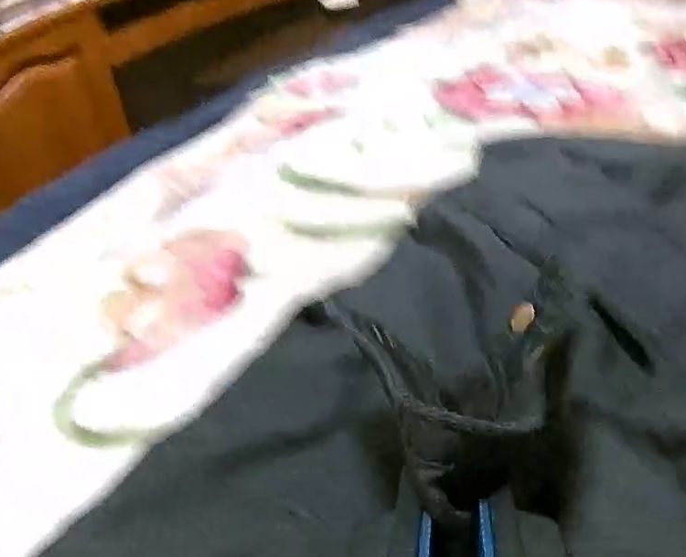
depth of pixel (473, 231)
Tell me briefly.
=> 25.9 centimeters.
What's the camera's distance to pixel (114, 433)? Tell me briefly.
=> The depth is 27.3 centimeters.
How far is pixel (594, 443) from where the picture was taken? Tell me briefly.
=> It's roughly 15.3 centimeters from the lens.
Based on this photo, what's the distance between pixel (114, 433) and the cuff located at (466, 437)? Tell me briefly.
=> Around 22.9 centimeters, point to point.
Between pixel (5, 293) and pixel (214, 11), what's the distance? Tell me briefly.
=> My estimate is 109.1 centimeters.
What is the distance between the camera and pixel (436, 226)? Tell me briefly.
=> Close to 27.3 centimeters.
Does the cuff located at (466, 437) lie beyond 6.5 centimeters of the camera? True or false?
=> True.
